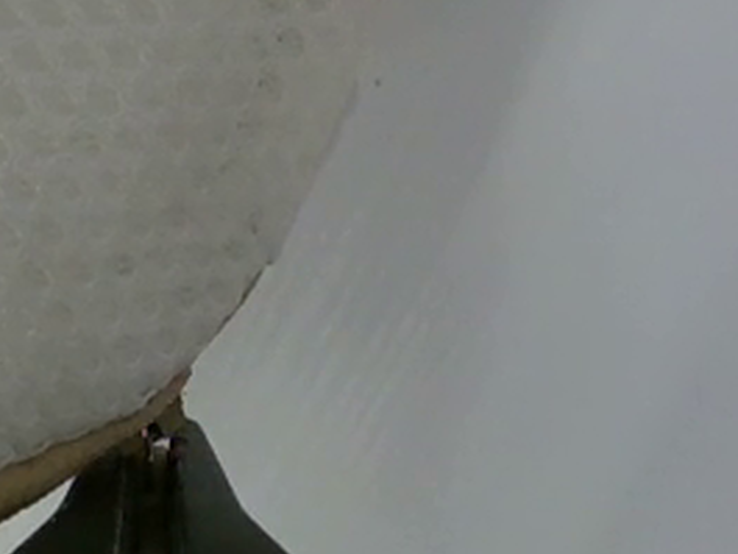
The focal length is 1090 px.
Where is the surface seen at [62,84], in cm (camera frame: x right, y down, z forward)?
(-2.8, -1.8, 9.8)

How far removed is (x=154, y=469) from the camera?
0.399ft

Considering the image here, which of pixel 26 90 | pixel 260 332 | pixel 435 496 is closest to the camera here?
pixel 26 90

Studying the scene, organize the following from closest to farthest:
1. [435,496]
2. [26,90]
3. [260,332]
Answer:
[26,90], [260,332], [435,496]

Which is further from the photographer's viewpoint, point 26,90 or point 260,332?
point 260,332

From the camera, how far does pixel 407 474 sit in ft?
0.817

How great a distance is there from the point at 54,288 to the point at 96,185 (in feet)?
0.035

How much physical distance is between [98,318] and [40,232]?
12 millimetres

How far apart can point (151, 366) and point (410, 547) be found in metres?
0.156

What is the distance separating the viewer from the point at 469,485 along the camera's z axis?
256mm

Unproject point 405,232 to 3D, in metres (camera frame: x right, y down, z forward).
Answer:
(0.007, -0.009, 0.230)

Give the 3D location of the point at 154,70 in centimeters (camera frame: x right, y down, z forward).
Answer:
(-2.1, -2.0, 10.3)

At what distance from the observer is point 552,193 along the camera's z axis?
9.43 inches

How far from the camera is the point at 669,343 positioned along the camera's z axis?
0.263 meters

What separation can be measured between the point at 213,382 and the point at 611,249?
92 millimetres

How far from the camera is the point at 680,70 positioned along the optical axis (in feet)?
0.792

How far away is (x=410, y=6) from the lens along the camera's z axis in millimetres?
215

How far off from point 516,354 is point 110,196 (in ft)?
0.520

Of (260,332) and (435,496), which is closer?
(260,332)

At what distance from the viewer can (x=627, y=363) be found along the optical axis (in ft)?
0.856

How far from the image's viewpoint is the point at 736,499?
287 millimetres
